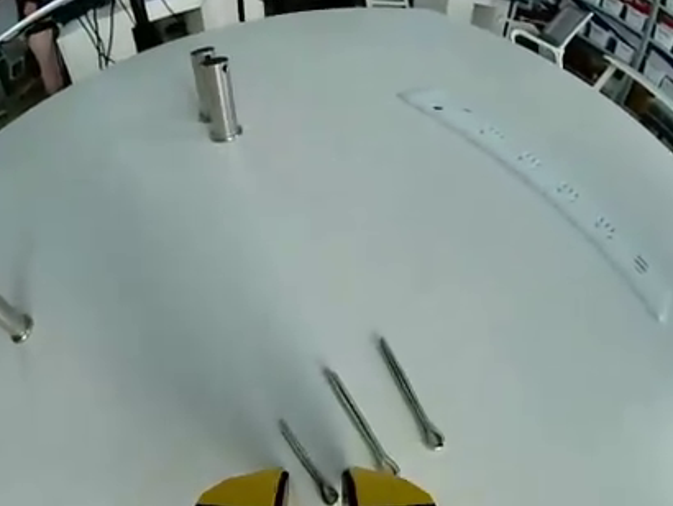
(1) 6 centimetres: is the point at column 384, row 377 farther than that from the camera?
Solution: yes
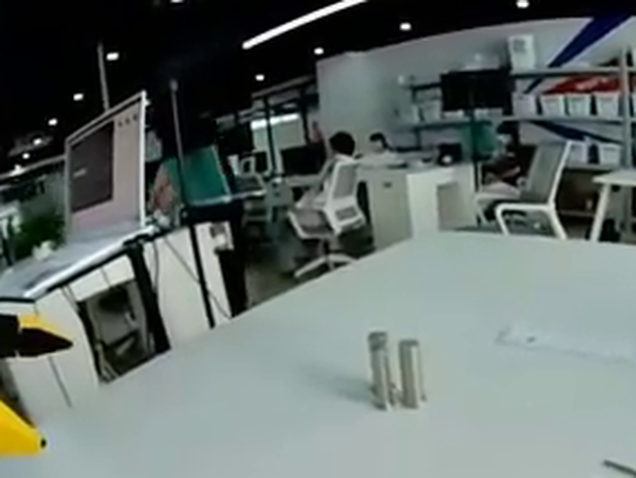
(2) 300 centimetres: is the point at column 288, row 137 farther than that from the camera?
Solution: yes
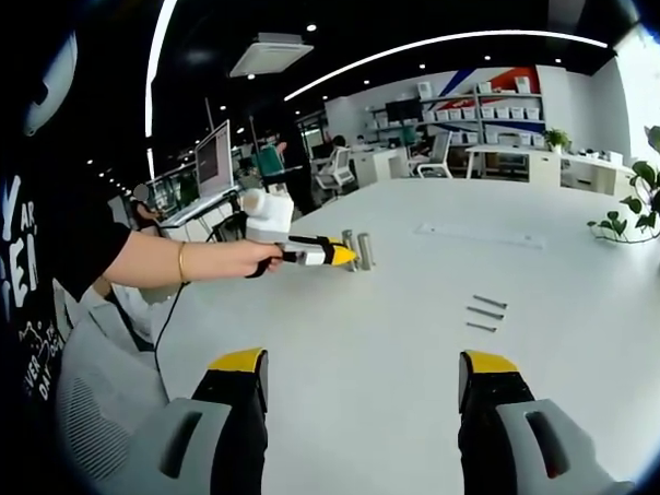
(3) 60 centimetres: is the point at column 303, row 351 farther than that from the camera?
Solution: no
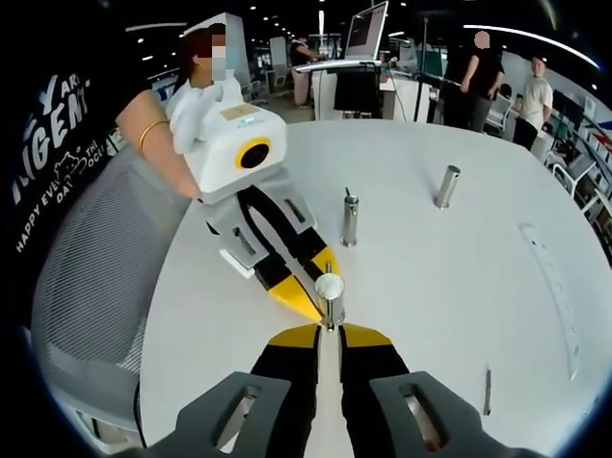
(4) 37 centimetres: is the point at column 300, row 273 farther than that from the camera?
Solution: no
